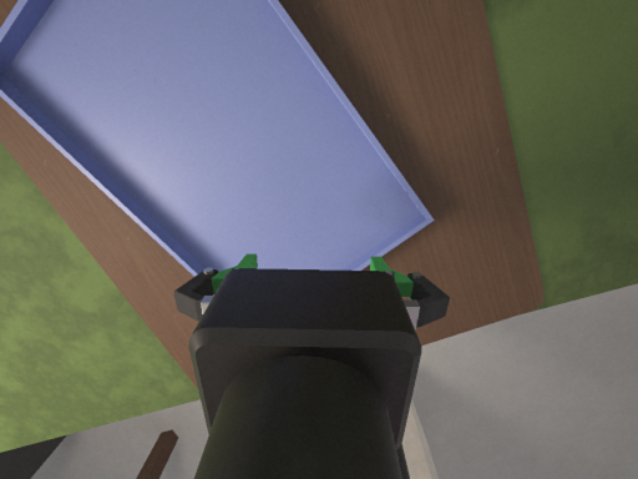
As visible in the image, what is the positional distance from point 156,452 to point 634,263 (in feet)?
6.635

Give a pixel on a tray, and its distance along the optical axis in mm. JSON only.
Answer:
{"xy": [209, 130], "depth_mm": 212}

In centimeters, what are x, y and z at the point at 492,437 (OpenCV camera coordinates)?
(93.7, 106.4, 157.9)

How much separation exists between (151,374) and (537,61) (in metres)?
0.428

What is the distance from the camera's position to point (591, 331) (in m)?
1.311

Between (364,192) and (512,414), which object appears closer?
(364,192)

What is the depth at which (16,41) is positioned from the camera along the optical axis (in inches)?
7.51

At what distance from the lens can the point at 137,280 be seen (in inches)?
10.37

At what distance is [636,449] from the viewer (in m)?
1.579

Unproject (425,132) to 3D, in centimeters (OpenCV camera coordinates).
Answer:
(7.6, -7.6, 21.0)

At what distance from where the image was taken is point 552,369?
139.8 centimetres

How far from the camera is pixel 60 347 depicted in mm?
298

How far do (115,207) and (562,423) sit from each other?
216.2 cm

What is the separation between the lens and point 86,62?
19.8 cm

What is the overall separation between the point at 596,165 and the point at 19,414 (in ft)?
2.027

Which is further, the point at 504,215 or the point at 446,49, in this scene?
the point at 504,215

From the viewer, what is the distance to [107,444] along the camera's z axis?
170.5 cm

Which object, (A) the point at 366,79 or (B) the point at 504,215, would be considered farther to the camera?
(B) the point at 504,215
